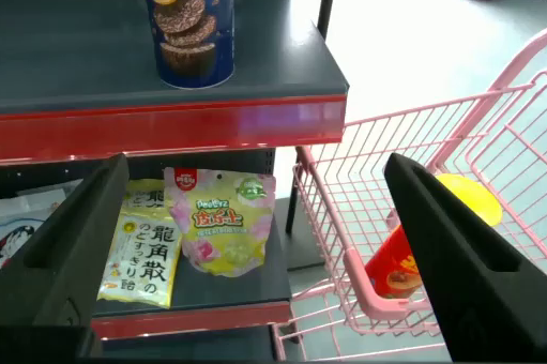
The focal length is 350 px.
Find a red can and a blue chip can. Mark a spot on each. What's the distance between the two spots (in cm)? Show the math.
Red can: pixel (392, 267), depth ≈ 41.8 cm
Blue chip can: pixel (190, 8), depth ≈ 23.7 cm
Offset across the image ≈ 31.6 cm
Depth offset = 41.8 - 23.7 = 18.1 cm
Total distance = sqrt(offset across the image^2 + depth offset^2) = sqrt(31.6^2 + 18.1^2) = 36.4 cm
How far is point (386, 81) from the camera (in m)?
2.06
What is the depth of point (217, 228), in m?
0.56
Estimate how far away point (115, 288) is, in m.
0.59
